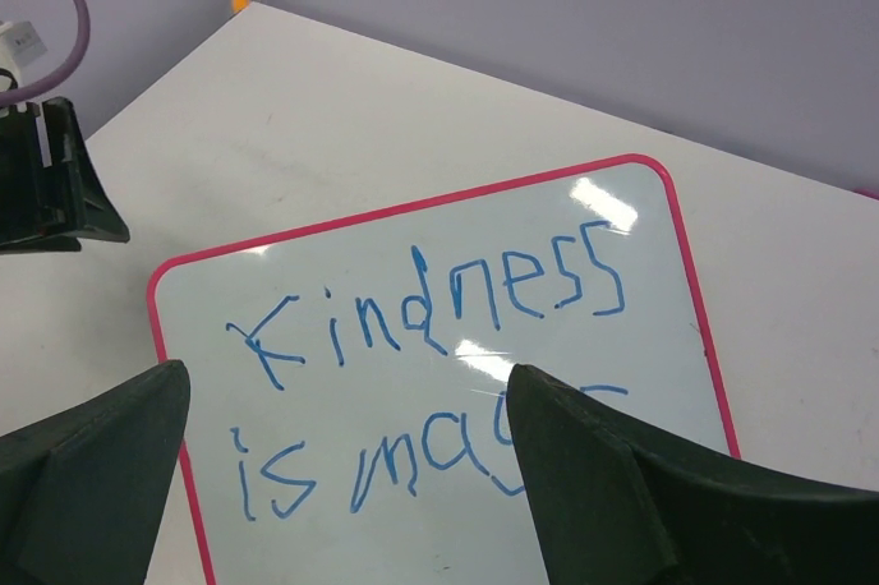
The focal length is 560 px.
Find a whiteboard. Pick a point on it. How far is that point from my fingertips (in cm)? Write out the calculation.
Where the fingertips would meet: at (346, 373), depth ≈ 14.9 cm
Whiteboard: at (348, 326), depth ≈ 35.7 cm
Ahead = object depth - fingertip depth = 35.7 - 14.9 = 20.8 cm
Right of the fingertips ≈ -0.3 cm
Down from the fingertips ≈ -0.5 cm
Distance = √(ahead² + right² + down²) = √(20.8² + (-0.3)² + (-0.5)²) = 20.8 cm
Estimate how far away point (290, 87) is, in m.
0.705
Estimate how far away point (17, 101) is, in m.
0.373
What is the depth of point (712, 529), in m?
0.063
